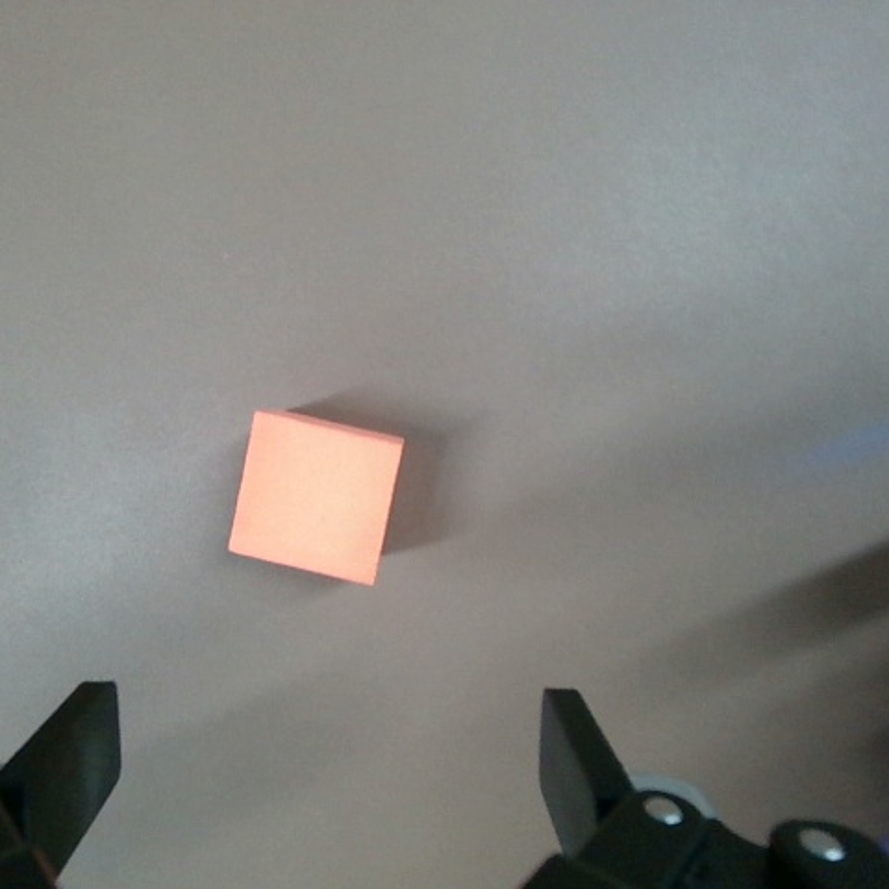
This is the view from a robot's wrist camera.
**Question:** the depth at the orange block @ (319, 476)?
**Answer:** That's 0.295 meters.

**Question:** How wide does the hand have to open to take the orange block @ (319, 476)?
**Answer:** 0.061 meters

